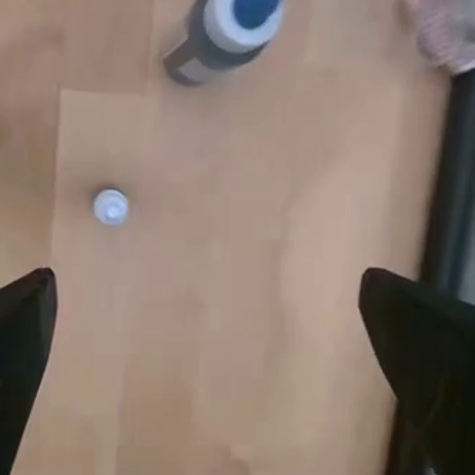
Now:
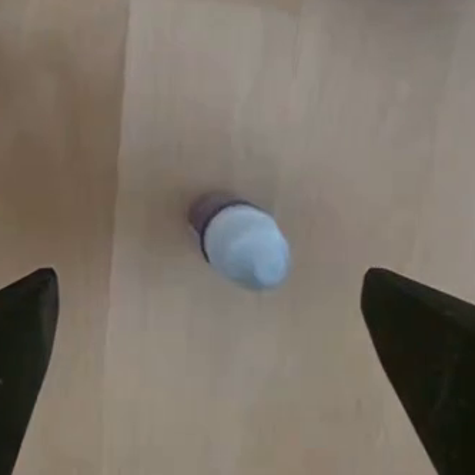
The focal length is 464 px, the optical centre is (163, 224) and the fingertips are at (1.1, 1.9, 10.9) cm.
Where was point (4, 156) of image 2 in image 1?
out of view
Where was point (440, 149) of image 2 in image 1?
[220, 165]
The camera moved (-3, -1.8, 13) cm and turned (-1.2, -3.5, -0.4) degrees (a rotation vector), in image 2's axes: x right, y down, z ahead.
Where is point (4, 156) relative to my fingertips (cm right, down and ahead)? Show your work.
In image 1: out of view, so can't triangulate
Estimated depth ≈ 12.4 cm
Right of the camera = (x - centre x) × depth / focal length = (4 - 163) × 12.4 / 464 = -4.2 cm
Down from the camera = (y - centre y) × depth / focal length = (156 - 224) × 12.4 / 464 = -1.8 cm
Offset = (right, down, depth) - fingertips = (-4.2, -1.8, 12.4) - (1.1, 1.9, 10.9) = (-5.3, -3.7, 1.5) cm
Between the fingers? no
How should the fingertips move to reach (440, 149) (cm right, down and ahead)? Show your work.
In image 1: (220, 165)
Lens distortion: small
With the camera's turn undone = (220, 165) rotated by (1.2, 3.5, 0.4) degrees = (250, 155)
Shift in x = 250 - 440 = -190 px
Pixels from centre = 250 - 163 = 87 px
Depth = (focal length × move right - pixels from centre × move ahead) / shift = (464 × (-3) - 87 × 13) / (-190) = (-1392 - 1131) / (-190) = -2523 / (-190) = 13.3 cm
Right of the camera = (x - centre x) × depth / focal length = (440 - 163) × 13.3 / 464 = 7.9 cm
Down from the camera = (y - centre y) × depth / focal length = (149 - 224) × 13.3 / 464 = -2.1 cm
Offset = (right, down, depth) - fingertips = (7.9, -2.1, 13.3) - (1.1, 1.9, 10.9) = (6.8, -4.0, 2.4) cm
Between the fingers? no
